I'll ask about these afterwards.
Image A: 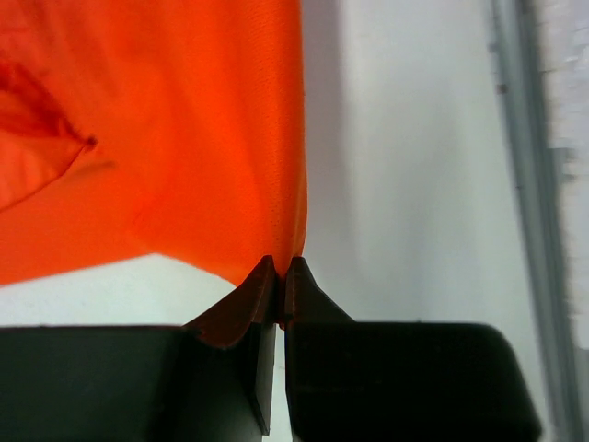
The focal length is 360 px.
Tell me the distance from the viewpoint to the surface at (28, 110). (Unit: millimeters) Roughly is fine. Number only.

230

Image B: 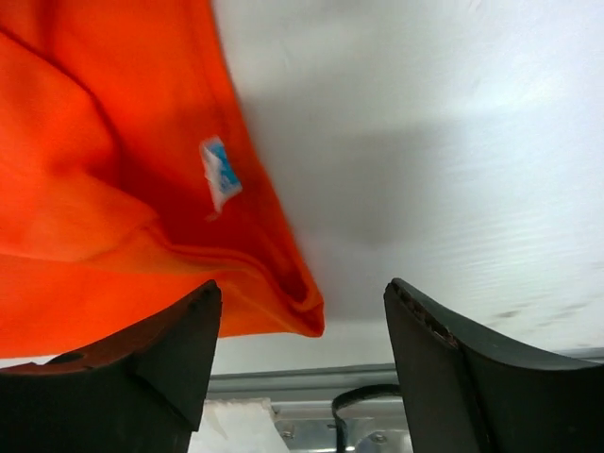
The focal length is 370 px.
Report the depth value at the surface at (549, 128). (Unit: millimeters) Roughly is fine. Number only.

127

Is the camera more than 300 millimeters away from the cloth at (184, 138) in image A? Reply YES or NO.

NO

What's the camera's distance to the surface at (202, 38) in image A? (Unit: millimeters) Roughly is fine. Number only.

187

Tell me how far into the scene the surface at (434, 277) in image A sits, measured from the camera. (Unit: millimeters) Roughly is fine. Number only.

252

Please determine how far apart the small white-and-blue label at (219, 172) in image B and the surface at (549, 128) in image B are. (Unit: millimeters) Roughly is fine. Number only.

120

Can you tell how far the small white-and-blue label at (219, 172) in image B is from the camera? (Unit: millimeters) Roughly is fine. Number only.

145

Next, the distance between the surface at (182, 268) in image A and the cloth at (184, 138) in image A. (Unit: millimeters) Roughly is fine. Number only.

95

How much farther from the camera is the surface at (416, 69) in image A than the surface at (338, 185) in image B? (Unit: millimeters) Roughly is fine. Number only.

64

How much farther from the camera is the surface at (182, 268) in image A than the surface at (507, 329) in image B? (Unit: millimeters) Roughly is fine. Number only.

78

